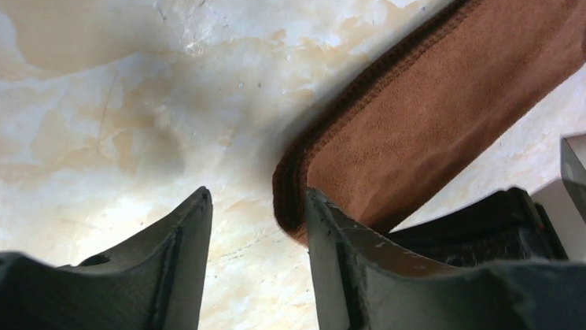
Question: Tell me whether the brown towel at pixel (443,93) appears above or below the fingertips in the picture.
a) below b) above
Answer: b

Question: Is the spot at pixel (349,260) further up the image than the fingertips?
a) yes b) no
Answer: b

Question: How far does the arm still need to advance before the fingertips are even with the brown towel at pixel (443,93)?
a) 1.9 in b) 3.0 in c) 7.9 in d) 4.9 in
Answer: b

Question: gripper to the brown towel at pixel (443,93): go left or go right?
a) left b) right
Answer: b

